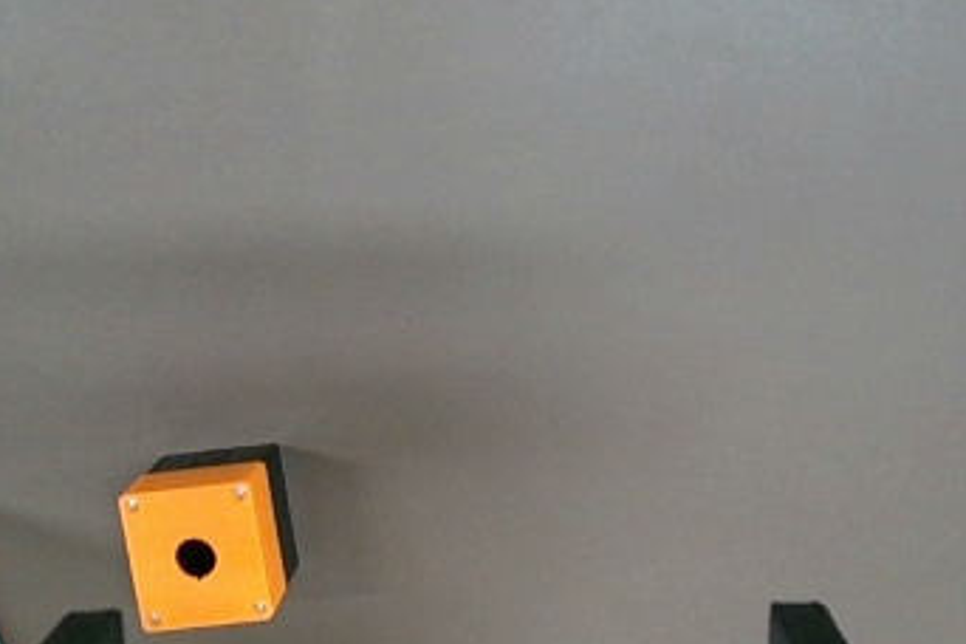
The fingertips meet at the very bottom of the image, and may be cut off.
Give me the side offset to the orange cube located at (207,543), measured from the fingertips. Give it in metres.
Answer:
0.150 m to the left
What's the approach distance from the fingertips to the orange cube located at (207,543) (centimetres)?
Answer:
39.5 cm
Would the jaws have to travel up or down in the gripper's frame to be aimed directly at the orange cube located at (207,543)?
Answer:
down
